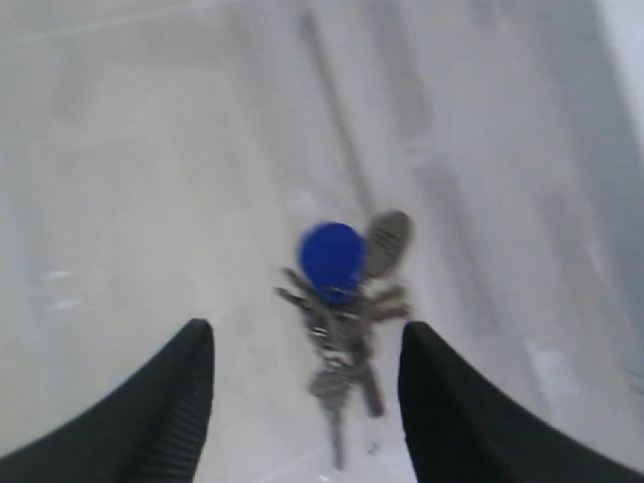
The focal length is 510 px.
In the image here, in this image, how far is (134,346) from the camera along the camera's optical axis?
283mm

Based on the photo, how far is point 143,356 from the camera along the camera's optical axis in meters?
0.28

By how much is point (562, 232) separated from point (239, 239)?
24.9 centimetres

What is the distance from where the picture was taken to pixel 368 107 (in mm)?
353

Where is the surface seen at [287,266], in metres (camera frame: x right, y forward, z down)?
(-0.021, 0.317, 0.016)

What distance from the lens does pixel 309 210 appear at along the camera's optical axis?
1.074ft

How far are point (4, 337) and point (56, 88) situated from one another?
138 millimetres

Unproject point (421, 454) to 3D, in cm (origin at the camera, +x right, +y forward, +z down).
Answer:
(2.0, 10.4, 4.2)

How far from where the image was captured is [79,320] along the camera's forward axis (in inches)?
10.88

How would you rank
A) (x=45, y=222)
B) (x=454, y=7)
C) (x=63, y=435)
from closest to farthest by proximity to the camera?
1. (x=63, y=435)
2. (x=45, y=222)
3. (x=454, y=7)

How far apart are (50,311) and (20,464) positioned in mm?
235

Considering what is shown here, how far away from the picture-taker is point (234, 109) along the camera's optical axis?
1.051 feet

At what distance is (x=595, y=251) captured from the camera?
403mm

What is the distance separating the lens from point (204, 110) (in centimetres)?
31.4

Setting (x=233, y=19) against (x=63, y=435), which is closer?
(x=63, y=435)

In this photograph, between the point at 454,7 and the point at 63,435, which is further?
the point at 454,7

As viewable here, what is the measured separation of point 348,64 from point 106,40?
15.5cm

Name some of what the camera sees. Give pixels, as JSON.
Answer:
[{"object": "keys", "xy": [342, 309]}, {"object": "grey oval tag", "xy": [388, 242]}, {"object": "blue fob", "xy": [332, 258]}]
